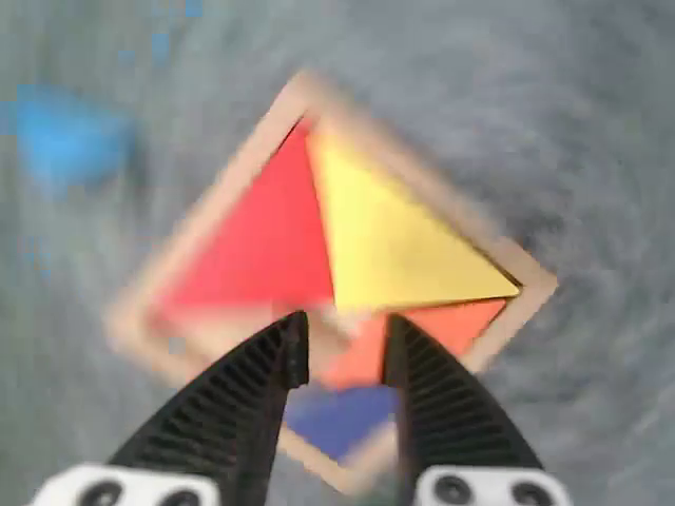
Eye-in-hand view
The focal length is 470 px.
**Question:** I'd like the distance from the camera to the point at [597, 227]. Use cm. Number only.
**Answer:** 18.3

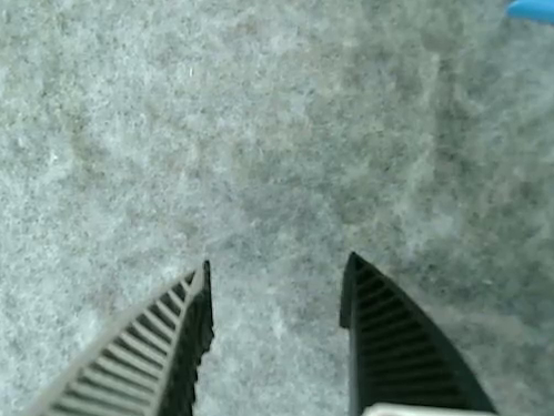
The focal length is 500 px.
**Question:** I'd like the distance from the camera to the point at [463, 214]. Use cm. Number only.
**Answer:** 12.4

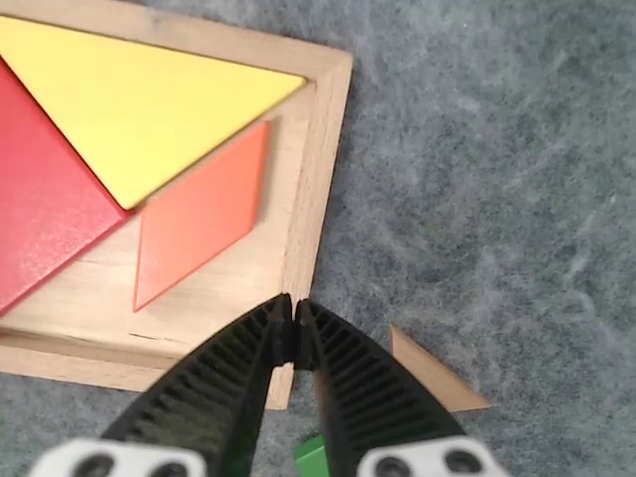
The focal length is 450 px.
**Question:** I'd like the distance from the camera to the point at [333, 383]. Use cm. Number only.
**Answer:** 9.6

